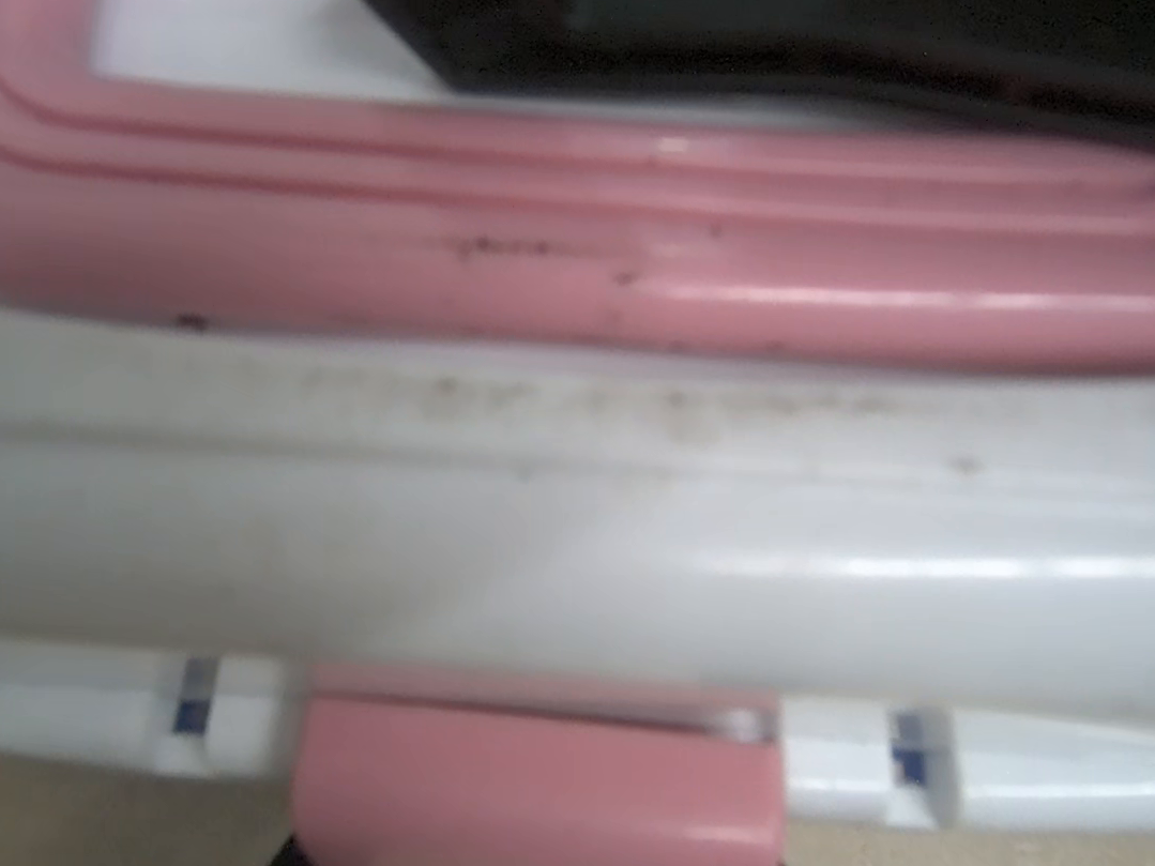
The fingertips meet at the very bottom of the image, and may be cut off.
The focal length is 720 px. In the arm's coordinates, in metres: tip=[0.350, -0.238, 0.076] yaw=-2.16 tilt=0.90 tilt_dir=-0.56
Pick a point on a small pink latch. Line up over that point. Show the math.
Small pink latch: pixel (537, 792)
Going straight down, the gripper lands at: (521, 862)
Gap right in the image ~ 0.002 m
Gap up in the image ~ 0.007 m
Image right, in the arm's axes = (cos(yaw), sin(yaw)) = (cos(-2.16), sin(-2.16)) = (-0.556, -0.831)
Image up, in the arm's axes = (-sin(yaw), cos(yaw)) = (0.831, -0.556)
Move = gap right * image right + gap up * image up = 0.002 * (-0.556, -0.831) + 0.007 * (0.831, -0.556) = (0.005, -0.006) m
New position = tip + move = (0.350, -0.238) + (0.005, -0.006) = (0.355, -0.244) m
Length of the move = sqrt(0.005**2 + (-0.006)**2) = 0.008 m
Lined up before the move (within 0.02 m)? 0.008 < 0.02, so yes
